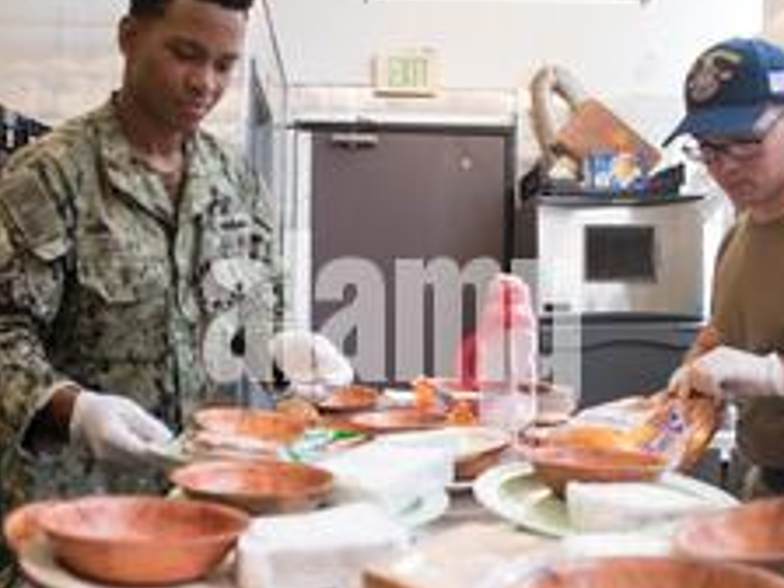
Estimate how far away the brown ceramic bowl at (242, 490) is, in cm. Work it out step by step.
Endpoints: (172, 485), (334, 485)
True size ~ 17.4 cm
Apparent size = 334 - 172 = 162 px
Focal length ~ 1030 px
Distance = focal length * true size / apparent size = 1030 * 17.4 / 162 = 110.6 cm
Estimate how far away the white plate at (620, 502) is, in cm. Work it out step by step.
Endpoints: (475, 480), (736, 502)
True size ~ 32.5 cm
Apparent size = sqrt((736 - 475)**2 + (502 - 480)**2) = 262 px
Distance = focal length * true size / apparent size = 1030 * 32.5 / 262 = 127.8 cm
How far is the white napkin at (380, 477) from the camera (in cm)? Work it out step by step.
Endpoints: (321, 465), (453, 475)
True size ~ 15.9 cm
Apparent size = sqrt((453 - 321)**2 + (475 - 465)**2) = 132 px
Distance = focal length * true size / apparent size = 1030 * 15.9 / 132 = 124.1 cm
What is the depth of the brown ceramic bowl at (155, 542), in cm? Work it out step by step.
Endpoints: (38, 522), (249, 522)
True size ~ 17.2 cm
Apparent size = 249 - 38 = 211 px
Distance = focal length * true size / apparent size = 1030 * 17.2 / 211 = 84.0 cm
